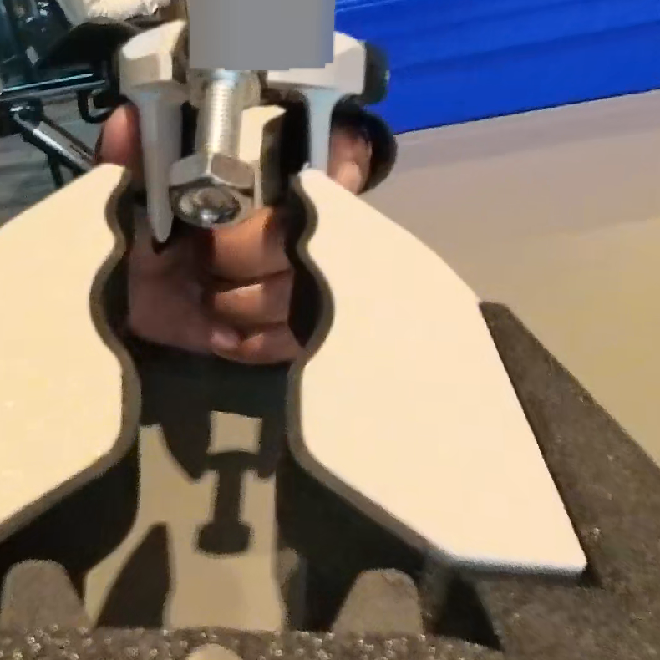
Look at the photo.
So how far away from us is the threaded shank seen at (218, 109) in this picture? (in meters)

0.136 m

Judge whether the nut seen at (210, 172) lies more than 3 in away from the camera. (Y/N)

Y

